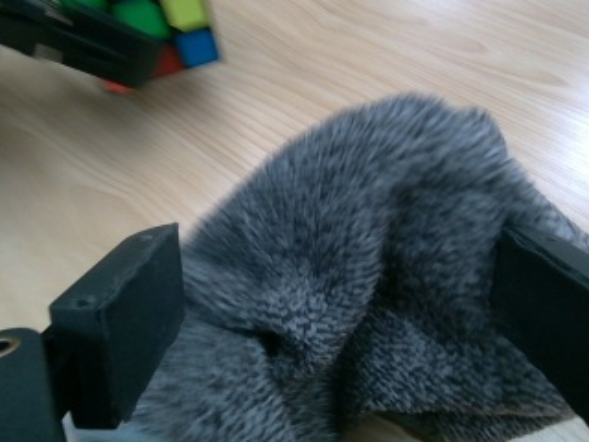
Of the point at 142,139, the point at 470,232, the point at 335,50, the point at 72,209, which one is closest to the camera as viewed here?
the point at 470,232

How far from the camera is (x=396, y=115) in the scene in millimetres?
92

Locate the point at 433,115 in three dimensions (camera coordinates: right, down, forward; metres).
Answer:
(0.032, -0.024, 0.091)

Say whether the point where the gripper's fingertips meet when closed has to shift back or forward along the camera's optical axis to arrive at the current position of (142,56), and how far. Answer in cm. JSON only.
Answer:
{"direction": "forward", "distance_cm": 5.5}

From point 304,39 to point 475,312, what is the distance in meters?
0.211

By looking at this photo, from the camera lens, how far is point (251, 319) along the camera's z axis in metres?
0.099

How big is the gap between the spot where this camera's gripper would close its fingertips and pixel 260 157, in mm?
101

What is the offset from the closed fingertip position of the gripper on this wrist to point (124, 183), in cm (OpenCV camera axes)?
(-9.4, -2.5, 8.3)

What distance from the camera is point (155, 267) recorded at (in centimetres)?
7.7

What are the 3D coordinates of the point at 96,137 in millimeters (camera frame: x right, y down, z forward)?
(-104, -44, 212)

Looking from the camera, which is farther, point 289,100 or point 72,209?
point 289,100

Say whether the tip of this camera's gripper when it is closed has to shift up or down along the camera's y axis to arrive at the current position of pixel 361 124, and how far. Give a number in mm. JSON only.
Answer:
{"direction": "up", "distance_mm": 29}

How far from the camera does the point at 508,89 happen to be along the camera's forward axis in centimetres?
22.2

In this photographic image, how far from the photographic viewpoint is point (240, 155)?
0.663 feet

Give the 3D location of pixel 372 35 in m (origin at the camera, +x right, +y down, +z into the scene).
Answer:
(0.050, -0.117, 0.251)

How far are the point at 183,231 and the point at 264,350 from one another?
96 mm

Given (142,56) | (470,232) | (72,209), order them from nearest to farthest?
(470,232) < (142,56) < (72,209)

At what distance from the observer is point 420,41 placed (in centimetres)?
24.7

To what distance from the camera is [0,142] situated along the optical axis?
0.696 ft

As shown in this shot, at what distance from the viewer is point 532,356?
0.077 m

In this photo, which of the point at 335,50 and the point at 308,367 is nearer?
the point at 308,367

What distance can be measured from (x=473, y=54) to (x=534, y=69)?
3.6 centimetres

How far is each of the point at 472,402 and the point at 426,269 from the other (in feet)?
0.112

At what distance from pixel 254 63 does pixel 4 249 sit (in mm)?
162

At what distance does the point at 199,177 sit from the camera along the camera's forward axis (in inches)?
7.69

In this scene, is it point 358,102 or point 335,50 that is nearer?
point 358,102

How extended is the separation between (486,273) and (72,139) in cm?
20.8
